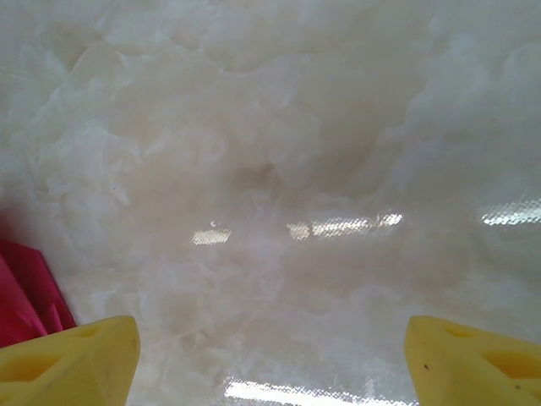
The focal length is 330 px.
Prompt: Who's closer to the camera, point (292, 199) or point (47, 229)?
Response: Point (292, 199)

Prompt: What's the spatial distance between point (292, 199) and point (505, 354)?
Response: 90 millimeters

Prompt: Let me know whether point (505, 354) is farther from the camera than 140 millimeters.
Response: No

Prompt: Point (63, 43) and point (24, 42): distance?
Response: 36 millimeters

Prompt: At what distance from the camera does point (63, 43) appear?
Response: 194 millimeters

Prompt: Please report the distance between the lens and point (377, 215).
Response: 128 millimeters

